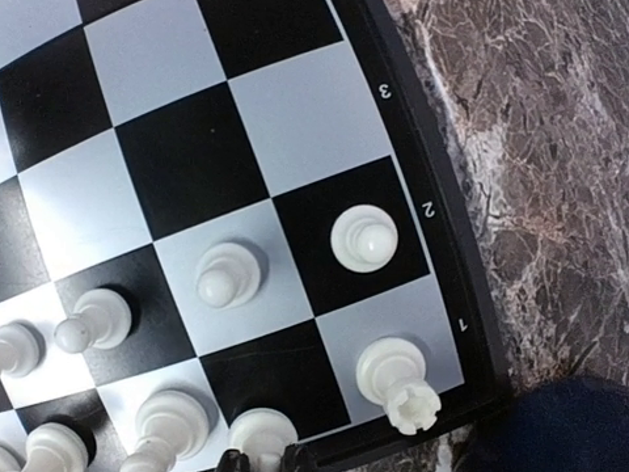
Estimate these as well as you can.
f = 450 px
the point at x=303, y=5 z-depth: 0.11 m.
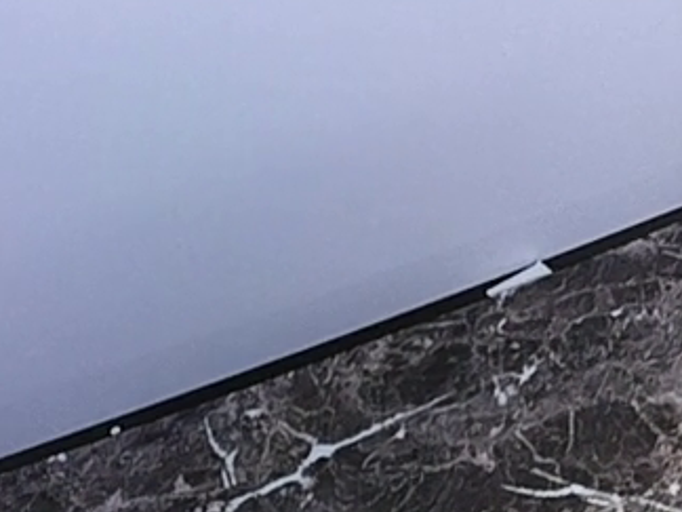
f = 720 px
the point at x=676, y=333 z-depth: 0.52 m.
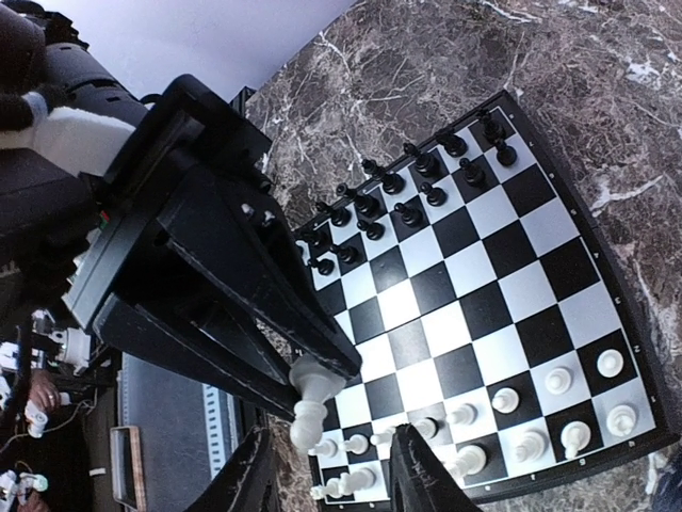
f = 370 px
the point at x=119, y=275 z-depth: 0.10 m.
